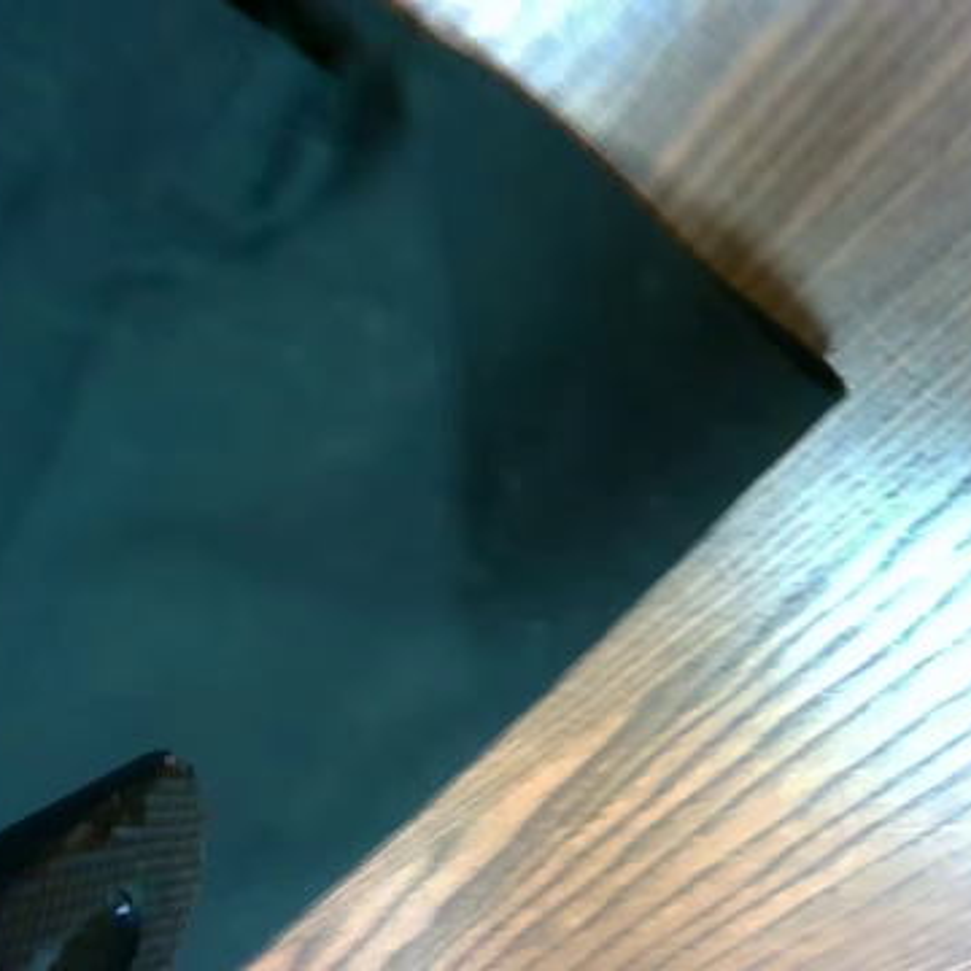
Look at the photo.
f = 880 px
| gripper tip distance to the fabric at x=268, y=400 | 5 inches |
